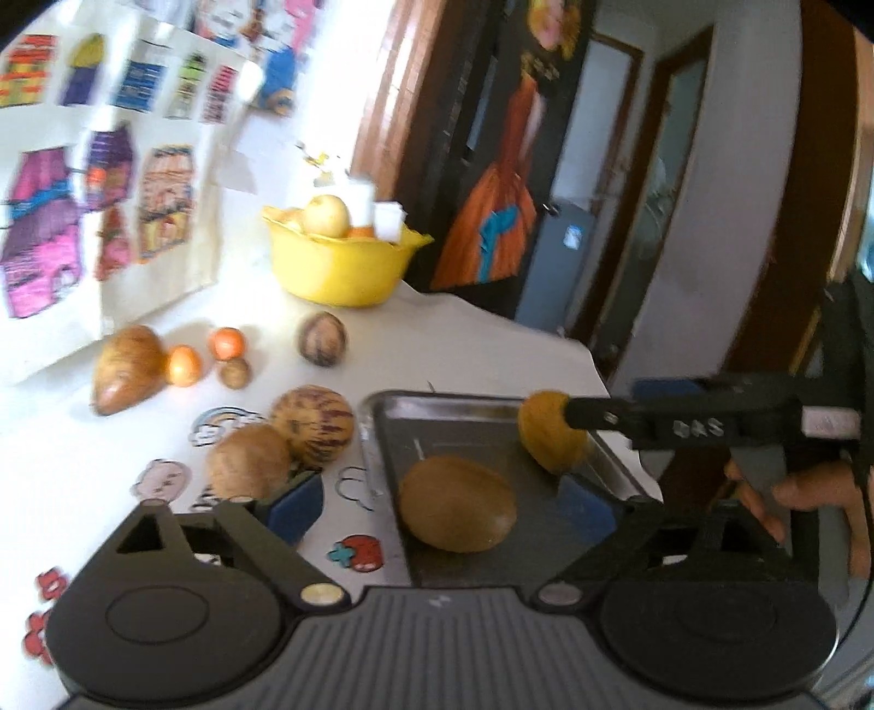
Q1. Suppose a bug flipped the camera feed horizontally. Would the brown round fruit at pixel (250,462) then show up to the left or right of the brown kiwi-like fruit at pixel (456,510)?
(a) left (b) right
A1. (b)

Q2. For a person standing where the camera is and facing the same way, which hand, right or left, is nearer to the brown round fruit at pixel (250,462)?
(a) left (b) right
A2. (a)

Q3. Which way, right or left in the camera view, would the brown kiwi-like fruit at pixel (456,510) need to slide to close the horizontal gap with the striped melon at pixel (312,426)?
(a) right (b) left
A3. (b)

